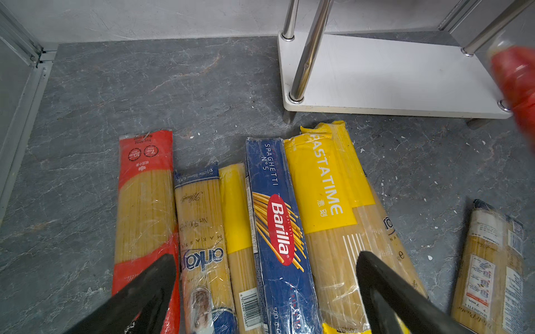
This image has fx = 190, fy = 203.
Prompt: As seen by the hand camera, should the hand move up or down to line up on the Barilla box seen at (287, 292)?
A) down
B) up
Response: A

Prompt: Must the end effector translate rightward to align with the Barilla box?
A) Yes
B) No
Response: A

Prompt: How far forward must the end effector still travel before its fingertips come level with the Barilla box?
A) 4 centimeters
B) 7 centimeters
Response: B

